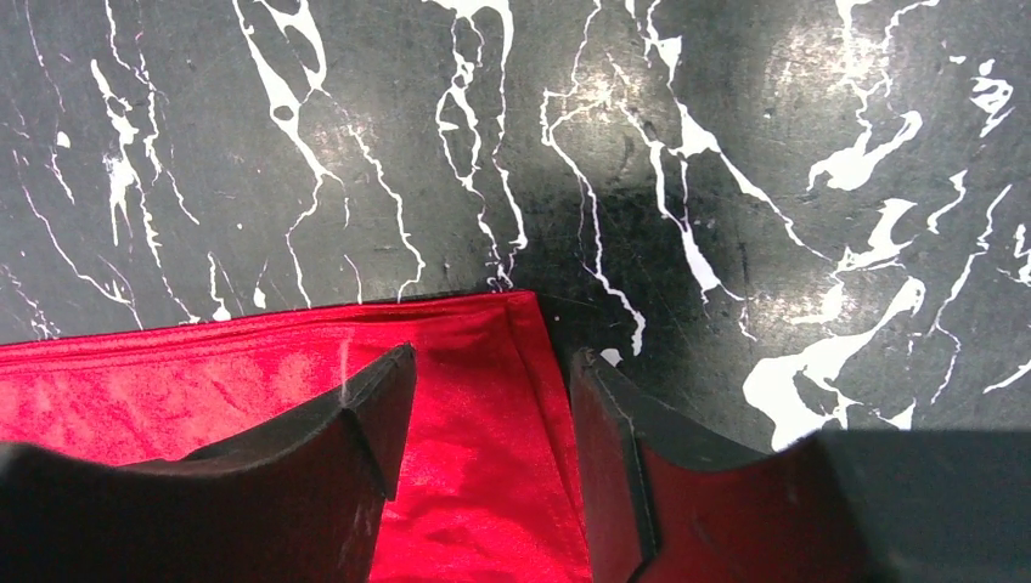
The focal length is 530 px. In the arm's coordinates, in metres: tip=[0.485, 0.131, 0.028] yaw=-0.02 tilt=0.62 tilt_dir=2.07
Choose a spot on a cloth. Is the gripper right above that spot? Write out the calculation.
Cloth: pixel (130, 397)
Where the gripper would land: (500, 345)
Offset right in the picture ≈ -0.172 m
Offset up in the picture ≈ -0.051 m
Picture right, in the arm's axes = (cos(yaw), sin(yaw)) = (cos(-0.02), sin(-0.02)) = (1.000, -0.020)
Picture up, in the arm's axes = (-sin(yaw), cos(yaw)) = (0.020, 1.000)
Move = offset right × picture right + offset up × picture up = -0.172 × (1.000, -0.020) + (-0.051) × (0.020, 1.000) = (-0.173, -0.048) m
Goal = tip + move = (0.485, 0.131) + (-0.173, -0.048) = (0.312, 0.083) m
Length of the move = √((-0.173)² + (-0.048)²) = 0.180 m
Lined up (within 0.02 m)? 0.180 ≥ 0.02, so no
